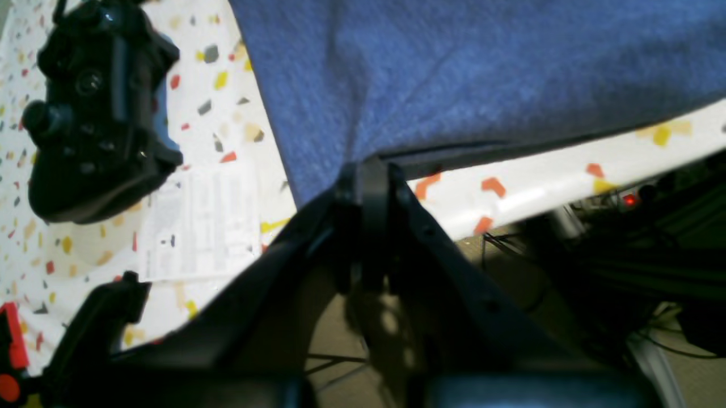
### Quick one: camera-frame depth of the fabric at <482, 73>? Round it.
0.14 m.

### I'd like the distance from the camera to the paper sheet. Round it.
0.20 m.

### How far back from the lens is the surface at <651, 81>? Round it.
0.12 m.

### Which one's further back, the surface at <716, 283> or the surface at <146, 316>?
The surface at <716, 283>.

